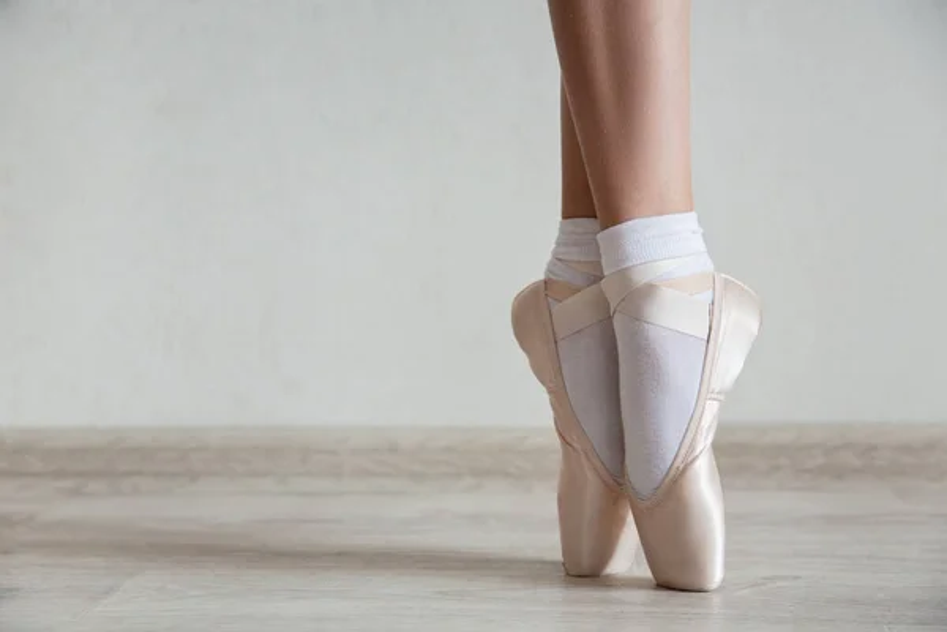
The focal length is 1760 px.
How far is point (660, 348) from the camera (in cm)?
120.0
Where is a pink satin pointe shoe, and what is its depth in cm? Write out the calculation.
Position in the image: (693, 465)
Opposite edges: (684, 259), (687, 588)
Apparent span = sqrt((687 - 684)^2 + (588 - 259)^2) = 329 px
Real span ≈ 22.5 cm
Distance = focal length * real span / apparent span = 1760 * 22.5 / 329 = 120.4 cm
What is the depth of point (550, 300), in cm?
127.3
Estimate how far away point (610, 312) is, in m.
1.25
